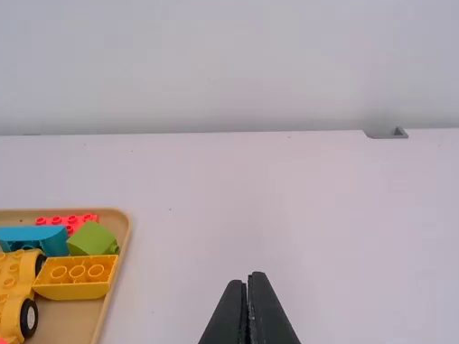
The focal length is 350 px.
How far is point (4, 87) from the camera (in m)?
0.54
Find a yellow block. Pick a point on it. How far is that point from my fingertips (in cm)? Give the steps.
Where the fingertips would meet: at (243, 295), depth: about 9.5 cm
Yellow block: at (77, 277), depth: about 29.5 cm
Forward = object depth - fingertip depth = 29.5 - 9.5 = 20.0 cm
Right of the fingertips: about -13.9 cm
Down from the fingertips: about 5.8 cm
Total distance = sqrt(forward^2 + right^2 + down^2) = sqrt(20.0^2 + (-13.9)^2 + 5.8^2) = 25.0 cm
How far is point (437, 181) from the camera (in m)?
0.46
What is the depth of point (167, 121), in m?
0.58
